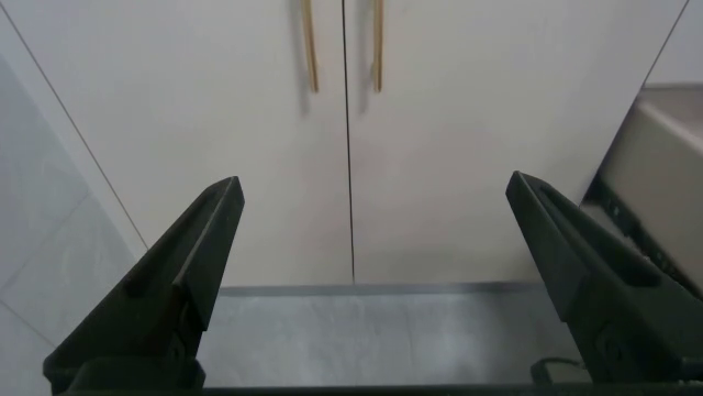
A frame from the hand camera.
**Question:** Which would the camera see as farther away: the spot at x=363, y=116 or the spot at x=481, y=251?
**Answer:** The more distant is the spot at x=481, y=251.

**Question:** Distance from camera: which is greater, the spot at x=142, y=209 or the spot at x=71, y=128?
**Answer:** It would be the spot at x=142, y=209.

**Question:** Out of the spot at x=299, y=124 and the spot at x=341, y=281, which one is the farther away?
**Answer:** The spot at x=341, y=281 is farther.

